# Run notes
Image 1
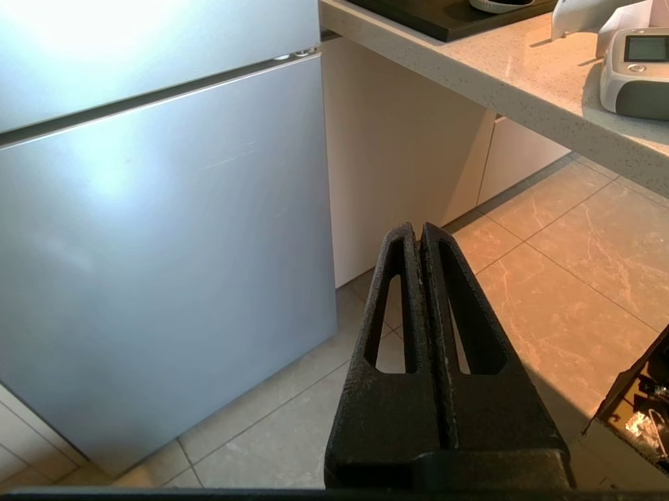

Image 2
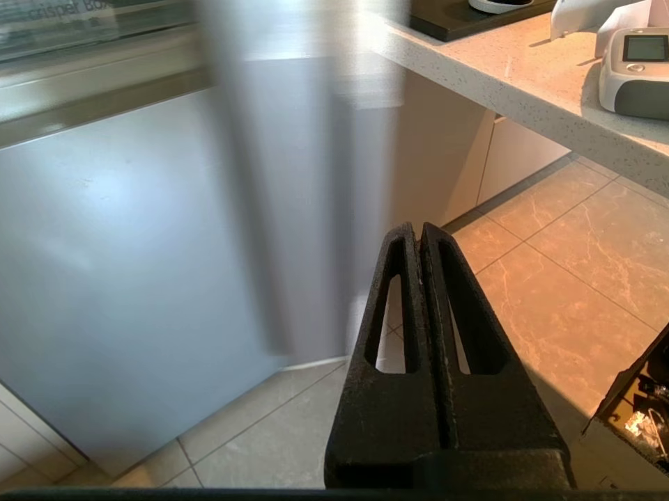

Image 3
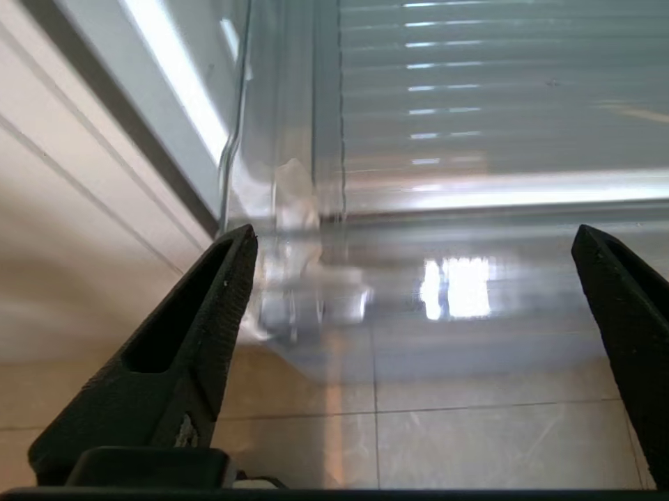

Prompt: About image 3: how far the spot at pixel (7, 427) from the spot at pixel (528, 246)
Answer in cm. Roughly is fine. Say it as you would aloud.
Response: One hundred twenty-two centimetres

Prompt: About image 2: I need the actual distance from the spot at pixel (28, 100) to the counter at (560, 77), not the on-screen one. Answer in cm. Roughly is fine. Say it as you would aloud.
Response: Sixty-five centimetres

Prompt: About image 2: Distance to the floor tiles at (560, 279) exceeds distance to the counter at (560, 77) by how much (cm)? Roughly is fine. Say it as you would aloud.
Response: Eighty-two centimetres

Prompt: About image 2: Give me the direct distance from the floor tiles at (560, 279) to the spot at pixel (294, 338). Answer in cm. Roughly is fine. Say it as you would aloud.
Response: Eighty-three centimetres

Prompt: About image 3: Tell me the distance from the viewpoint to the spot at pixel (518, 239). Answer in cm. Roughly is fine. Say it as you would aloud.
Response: Thirty-nine centimetres

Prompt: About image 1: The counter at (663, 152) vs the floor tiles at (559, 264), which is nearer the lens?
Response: The counter

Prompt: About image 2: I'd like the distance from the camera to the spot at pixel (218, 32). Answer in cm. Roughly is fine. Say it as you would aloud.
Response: Sixty-two centimetres

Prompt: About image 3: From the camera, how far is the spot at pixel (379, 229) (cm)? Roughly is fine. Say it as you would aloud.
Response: Forty-one centimetres

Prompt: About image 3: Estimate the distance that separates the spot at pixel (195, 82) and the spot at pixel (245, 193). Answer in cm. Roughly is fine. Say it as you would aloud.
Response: Twelve centimetres

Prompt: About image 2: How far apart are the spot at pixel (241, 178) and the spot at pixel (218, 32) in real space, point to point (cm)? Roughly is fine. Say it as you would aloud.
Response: Twenty-three centimetres

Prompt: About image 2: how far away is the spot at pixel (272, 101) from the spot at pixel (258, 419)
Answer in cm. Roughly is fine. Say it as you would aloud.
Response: Seventy-five centimetres

